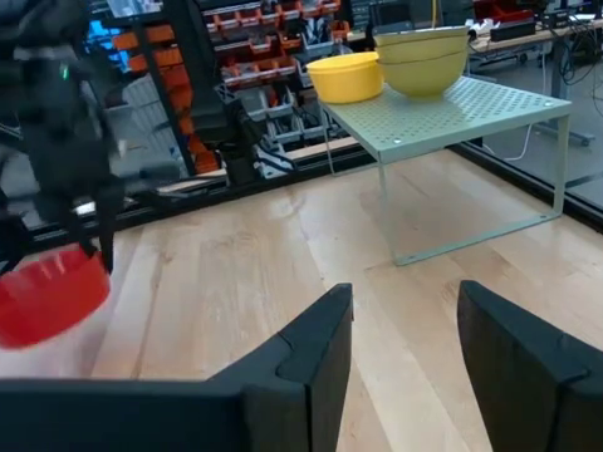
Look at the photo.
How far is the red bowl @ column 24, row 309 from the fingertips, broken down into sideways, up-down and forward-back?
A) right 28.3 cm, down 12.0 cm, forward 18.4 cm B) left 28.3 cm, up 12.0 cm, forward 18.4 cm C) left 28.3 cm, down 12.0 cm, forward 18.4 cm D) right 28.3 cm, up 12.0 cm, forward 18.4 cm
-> C
